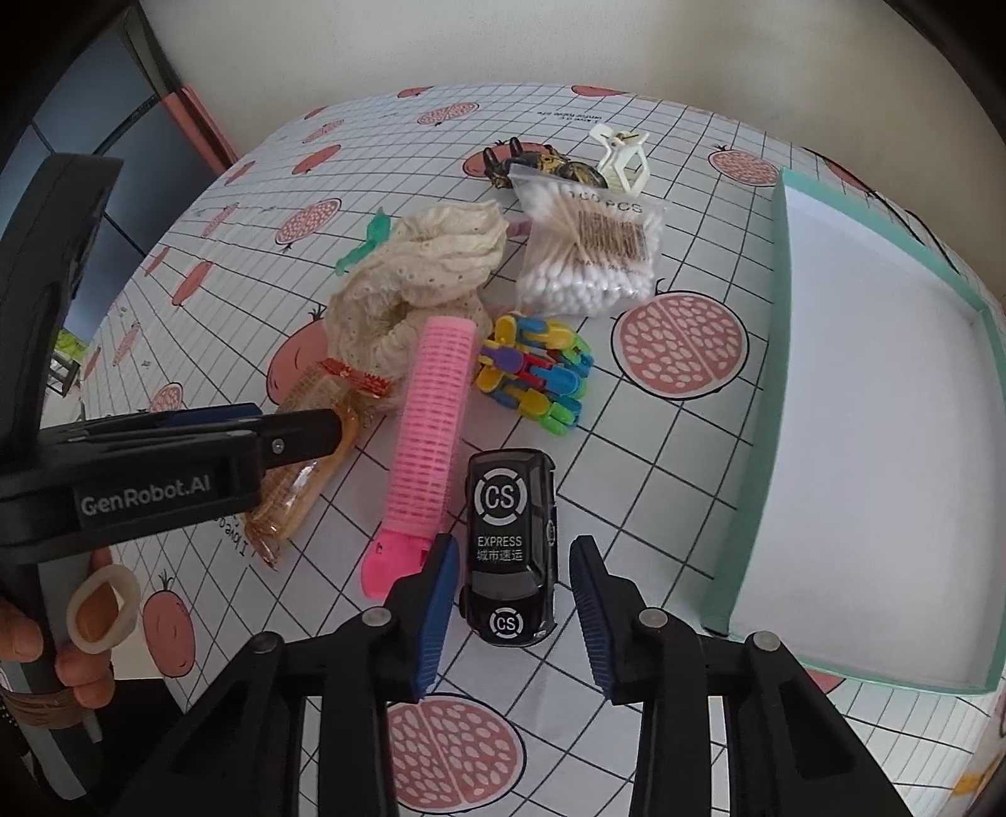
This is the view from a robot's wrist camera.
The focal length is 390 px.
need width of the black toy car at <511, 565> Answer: about 2.9cm
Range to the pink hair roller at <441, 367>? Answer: about 14.4cm
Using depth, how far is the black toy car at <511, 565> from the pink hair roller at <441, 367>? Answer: about 7.7cm
